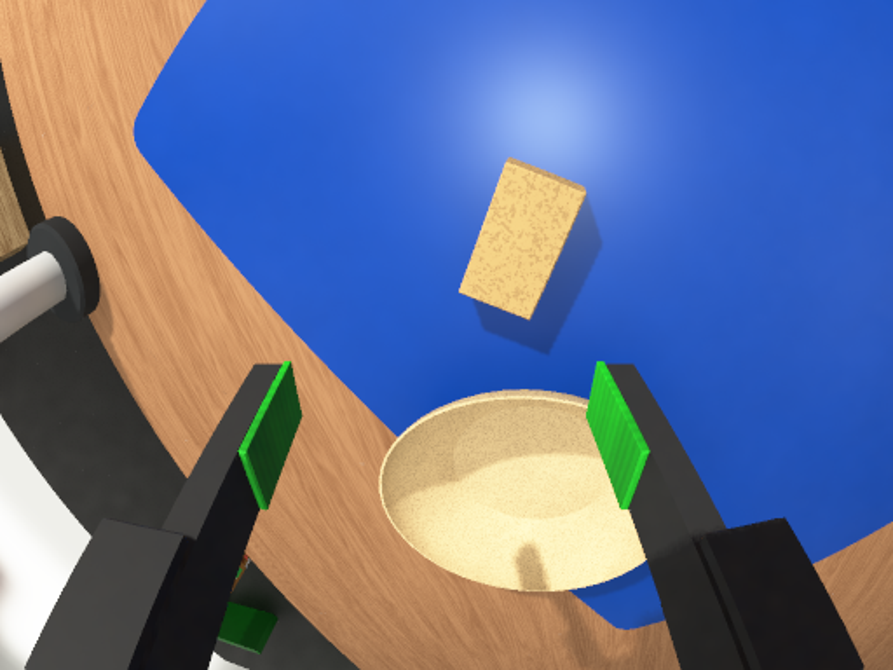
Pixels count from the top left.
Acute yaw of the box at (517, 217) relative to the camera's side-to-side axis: 73°
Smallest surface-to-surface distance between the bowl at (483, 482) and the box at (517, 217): 32 mm
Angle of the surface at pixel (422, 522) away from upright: 38°
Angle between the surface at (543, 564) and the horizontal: 50°
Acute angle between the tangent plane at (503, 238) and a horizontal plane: 0°
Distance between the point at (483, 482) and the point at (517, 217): 175 mm
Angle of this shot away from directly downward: 32°
